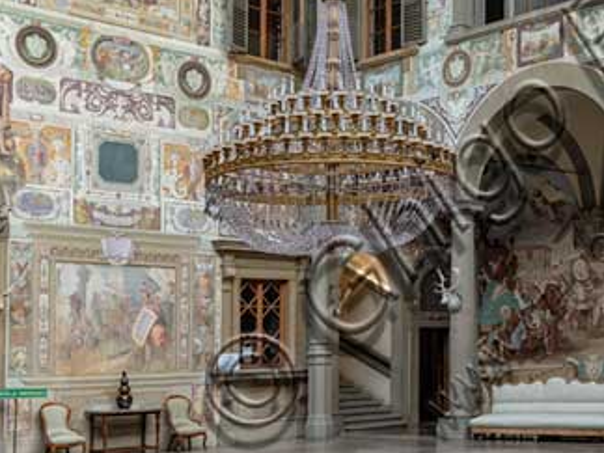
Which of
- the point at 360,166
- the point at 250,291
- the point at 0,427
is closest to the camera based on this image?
the point at 360,166

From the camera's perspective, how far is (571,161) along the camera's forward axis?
19.3 m

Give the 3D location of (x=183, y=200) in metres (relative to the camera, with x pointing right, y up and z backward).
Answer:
(-1.61, 0.37, -17.70)

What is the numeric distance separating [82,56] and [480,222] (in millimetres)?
6734

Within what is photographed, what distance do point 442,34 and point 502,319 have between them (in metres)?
5.24

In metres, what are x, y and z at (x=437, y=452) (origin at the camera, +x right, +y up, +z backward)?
(1.60, -2.66, -14.95)

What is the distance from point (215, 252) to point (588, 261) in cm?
585

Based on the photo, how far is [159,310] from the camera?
56.8 feet

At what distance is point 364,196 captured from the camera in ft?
39.3

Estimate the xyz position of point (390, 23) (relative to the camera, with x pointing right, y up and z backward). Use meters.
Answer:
(1.33, 3.07, -18.81)

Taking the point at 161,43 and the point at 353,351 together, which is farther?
the point at 353,351

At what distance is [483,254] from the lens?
20837 millimetres

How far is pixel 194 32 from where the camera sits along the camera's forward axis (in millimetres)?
18041

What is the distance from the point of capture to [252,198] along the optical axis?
1186 cm

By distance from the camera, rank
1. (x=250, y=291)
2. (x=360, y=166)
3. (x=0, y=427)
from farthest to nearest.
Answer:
1. (x=250, y=291)
2. (x=0, y=427)
3. (x=360, y=166)

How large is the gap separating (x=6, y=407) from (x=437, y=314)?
7.42m

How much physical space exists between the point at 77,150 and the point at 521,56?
19.4ft

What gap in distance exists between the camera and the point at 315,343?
61.8 feet

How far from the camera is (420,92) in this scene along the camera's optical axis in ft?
59.1

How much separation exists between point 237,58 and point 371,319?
4.98m

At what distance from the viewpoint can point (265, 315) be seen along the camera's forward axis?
18855 millimetres

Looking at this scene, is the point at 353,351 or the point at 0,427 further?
the point at 353,351

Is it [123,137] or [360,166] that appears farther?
[123,137]
